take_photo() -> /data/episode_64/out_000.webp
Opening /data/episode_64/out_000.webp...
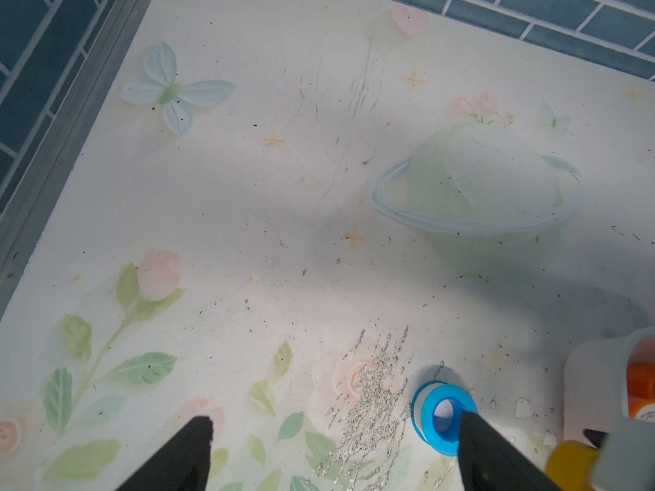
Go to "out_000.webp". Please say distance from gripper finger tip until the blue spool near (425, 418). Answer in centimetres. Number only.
18.7

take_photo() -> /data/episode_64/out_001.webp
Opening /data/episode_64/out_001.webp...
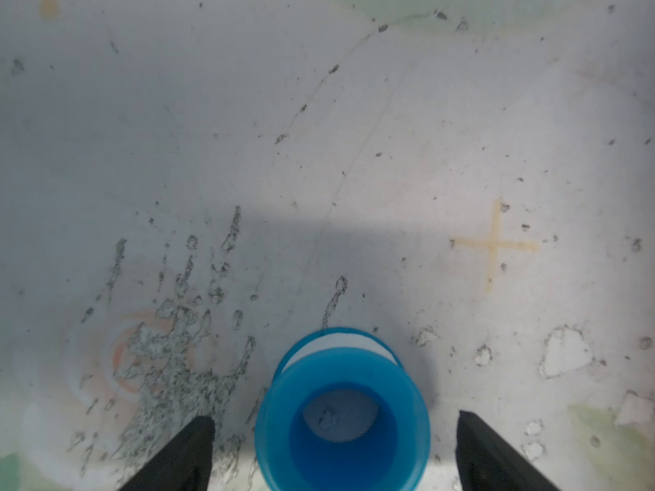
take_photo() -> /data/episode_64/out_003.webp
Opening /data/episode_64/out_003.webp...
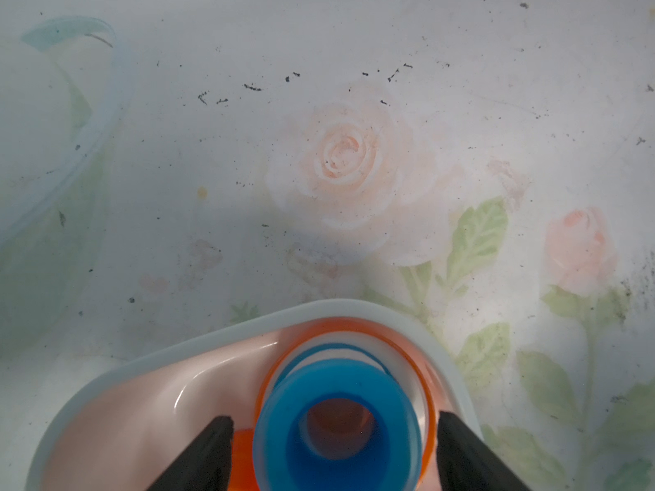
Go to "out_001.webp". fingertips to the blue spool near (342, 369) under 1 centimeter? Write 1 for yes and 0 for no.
0

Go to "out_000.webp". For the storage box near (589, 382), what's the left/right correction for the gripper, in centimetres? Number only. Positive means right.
+23.5

